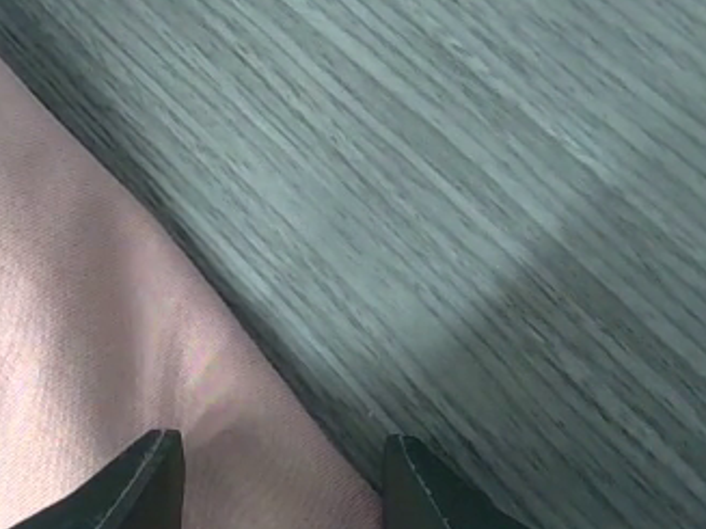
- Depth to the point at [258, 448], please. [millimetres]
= 147
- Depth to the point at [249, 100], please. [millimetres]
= 163
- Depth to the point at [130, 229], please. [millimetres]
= 161
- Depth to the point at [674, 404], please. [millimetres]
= 134
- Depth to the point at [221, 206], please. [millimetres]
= 166
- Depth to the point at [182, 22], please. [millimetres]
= 169
